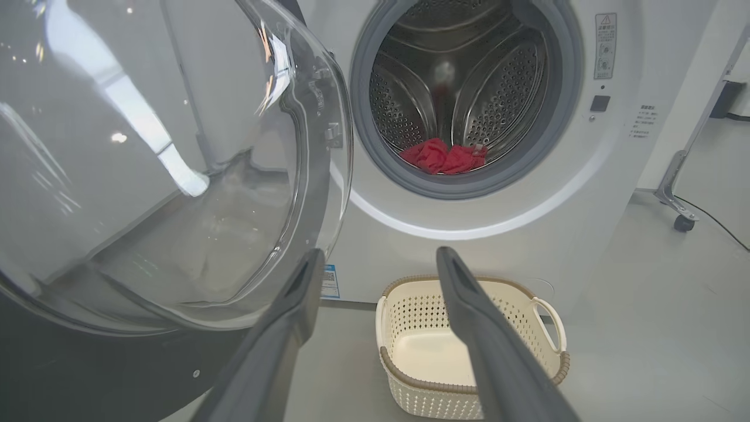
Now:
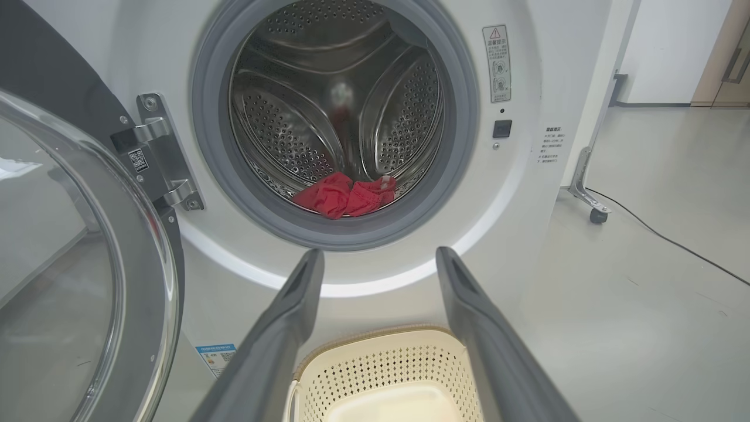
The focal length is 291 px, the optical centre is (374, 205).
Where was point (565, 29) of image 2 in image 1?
[670, 19]
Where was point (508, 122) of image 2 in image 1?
[607, 97]
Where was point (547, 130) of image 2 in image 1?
[642, 107]
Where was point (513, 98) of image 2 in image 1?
[614, 76]
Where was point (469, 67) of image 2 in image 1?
[578, 46]
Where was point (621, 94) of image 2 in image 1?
[735, 105]
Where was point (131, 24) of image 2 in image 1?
out of view
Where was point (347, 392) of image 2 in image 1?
[416, 325]
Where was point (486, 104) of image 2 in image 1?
[588, 80]
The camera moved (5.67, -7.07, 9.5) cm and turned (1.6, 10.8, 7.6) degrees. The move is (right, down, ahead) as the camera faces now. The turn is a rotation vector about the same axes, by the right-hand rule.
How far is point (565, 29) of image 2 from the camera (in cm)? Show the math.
Match in image 1: (670, 19)
Lens distortion: too large to triangulate
Estimated depth ≈ 28.5 cm
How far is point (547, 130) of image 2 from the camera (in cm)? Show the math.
Match in image 1: (642, 107)
Lens distortion: too large to triangulate
Estimated depth ≈ 33.7 cm
